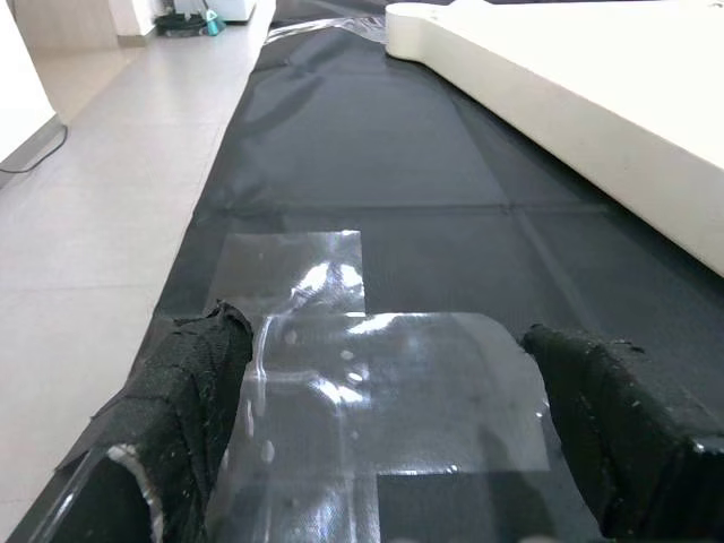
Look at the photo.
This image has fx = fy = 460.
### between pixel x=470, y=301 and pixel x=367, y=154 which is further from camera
pixel x=367, y=154

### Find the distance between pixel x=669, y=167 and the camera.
approximately 7.7 inches

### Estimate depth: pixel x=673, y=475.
approximately 2.4 inches

